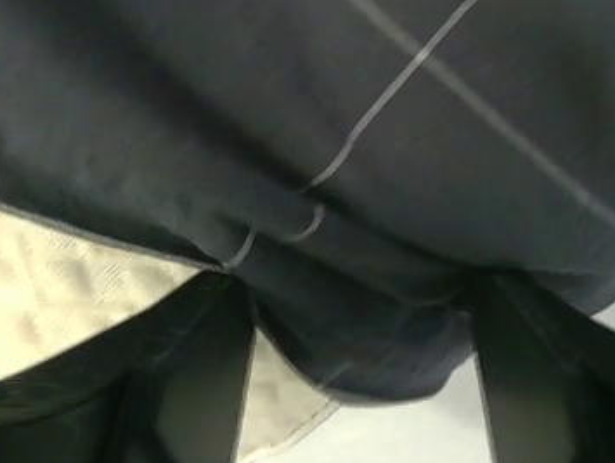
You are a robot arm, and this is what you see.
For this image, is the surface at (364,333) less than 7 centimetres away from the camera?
No.
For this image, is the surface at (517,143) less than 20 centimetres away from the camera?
Yes.
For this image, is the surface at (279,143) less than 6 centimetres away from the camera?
No.
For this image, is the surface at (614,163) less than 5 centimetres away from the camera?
No.
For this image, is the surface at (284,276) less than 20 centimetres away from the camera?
Yes.
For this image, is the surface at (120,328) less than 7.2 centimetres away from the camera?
No.
